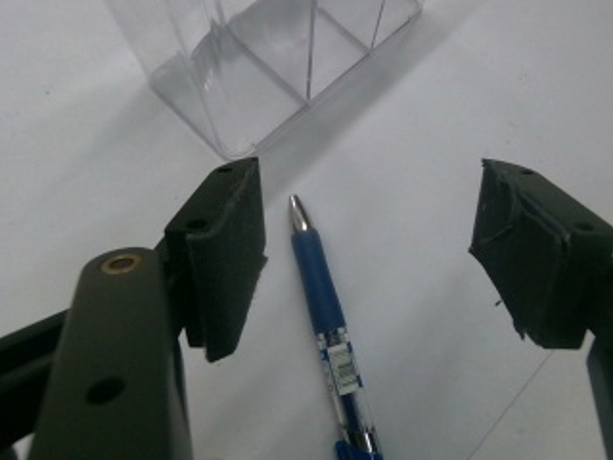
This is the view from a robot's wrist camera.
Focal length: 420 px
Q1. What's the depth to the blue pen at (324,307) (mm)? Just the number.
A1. 151

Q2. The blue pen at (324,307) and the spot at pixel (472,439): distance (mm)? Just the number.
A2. 72

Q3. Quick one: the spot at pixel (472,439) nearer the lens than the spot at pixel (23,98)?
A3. Yes.

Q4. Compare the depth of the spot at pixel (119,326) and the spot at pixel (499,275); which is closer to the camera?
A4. spot at pixel (119,326)

